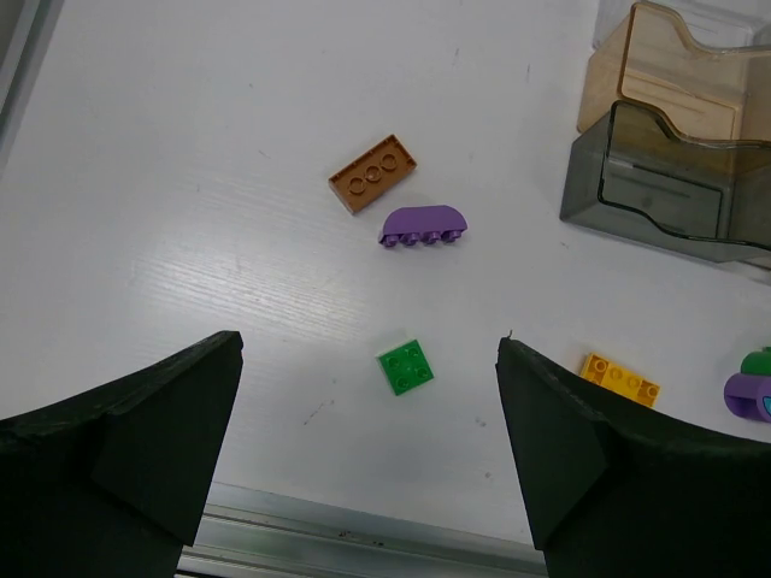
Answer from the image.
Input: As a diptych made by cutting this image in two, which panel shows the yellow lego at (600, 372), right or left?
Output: right
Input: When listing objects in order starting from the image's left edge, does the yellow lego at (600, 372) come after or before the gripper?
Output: after
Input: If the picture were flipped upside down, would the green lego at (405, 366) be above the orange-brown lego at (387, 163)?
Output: yes
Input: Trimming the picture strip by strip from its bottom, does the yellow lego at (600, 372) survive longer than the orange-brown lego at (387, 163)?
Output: no
